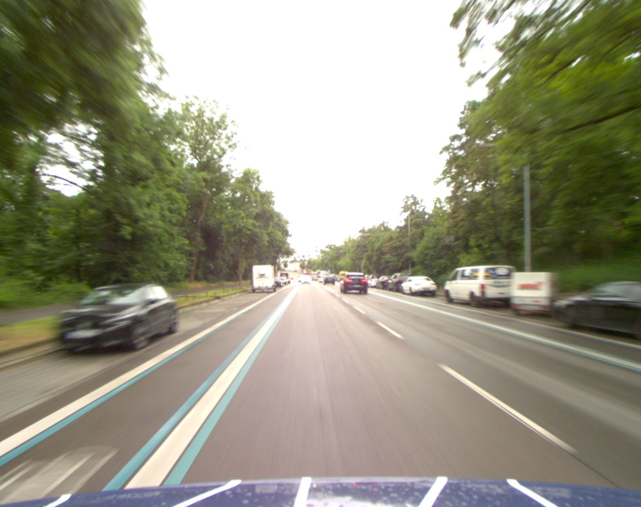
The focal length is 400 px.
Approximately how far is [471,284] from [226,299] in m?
15.4

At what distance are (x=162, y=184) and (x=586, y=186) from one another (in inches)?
1051

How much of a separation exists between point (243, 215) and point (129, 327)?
33.7 meters

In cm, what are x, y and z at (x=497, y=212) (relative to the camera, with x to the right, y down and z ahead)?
(1094, -251, 2571)

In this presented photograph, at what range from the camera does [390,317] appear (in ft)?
49.2

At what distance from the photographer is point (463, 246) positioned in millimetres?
33384

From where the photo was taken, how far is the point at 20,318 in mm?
13673

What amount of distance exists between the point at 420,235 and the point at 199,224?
82.0ft

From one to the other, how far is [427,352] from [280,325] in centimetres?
600

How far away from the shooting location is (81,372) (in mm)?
7153

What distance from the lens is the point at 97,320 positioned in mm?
7890

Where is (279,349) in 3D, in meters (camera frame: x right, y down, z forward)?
(-0.95, 2.16, 8.86)

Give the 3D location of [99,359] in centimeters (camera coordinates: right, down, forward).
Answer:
(-471, 225, 822)

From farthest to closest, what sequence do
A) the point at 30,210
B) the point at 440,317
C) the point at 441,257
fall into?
the point at 441,257
the point at 30,210
the point at 440,317

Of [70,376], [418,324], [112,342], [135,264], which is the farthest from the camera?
[135,264]

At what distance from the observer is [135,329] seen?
814 centimetres

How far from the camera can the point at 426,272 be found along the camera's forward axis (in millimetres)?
36618

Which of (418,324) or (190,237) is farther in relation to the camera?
(190,237)

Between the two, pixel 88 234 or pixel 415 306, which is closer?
pixel 415 306

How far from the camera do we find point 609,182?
18580 millimetres

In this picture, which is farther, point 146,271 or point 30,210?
point 146,271

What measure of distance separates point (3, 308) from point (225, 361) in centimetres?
1272

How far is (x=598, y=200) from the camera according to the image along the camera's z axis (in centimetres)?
1927
